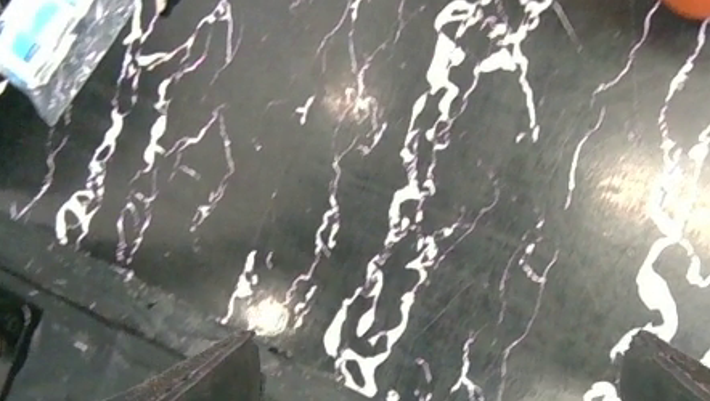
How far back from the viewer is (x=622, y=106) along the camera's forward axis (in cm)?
33.6

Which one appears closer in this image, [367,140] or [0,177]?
[367,140]

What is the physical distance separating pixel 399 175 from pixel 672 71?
149 mm

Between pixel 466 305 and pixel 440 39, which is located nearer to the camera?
pixel 466 305

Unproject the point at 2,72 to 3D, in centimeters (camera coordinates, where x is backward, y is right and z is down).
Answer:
(-50.8, -23.3, -8.4)

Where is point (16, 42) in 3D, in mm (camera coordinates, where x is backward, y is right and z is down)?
(-495, -218, -102)

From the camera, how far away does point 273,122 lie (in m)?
0.419

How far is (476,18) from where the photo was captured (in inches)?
14.84

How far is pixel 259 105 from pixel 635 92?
213 mm

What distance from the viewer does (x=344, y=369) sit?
37.4cm

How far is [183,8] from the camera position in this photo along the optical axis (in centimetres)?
46.0

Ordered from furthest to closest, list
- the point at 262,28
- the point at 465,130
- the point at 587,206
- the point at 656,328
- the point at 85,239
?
the point at 85,239
the point at 262,28
the point at 465,130
the point at 587,206
the point at 656,328

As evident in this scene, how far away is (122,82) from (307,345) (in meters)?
0.212

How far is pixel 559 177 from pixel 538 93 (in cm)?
4.5

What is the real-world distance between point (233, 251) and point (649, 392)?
0.322 meters

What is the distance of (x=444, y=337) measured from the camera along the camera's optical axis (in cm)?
35.4

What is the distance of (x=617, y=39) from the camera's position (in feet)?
1.125

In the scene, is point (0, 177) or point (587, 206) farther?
point (0, 177)

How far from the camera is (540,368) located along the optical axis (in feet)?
1.086

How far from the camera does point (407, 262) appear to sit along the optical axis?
14.56 inches

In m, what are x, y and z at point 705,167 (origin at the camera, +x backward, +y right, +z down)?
(-0.314, 0.167, -0.016)

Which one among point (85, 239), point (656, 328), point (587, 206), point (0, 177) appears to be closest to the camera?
point (656, 328)

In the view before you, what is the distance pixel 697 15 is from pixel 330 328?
244mm
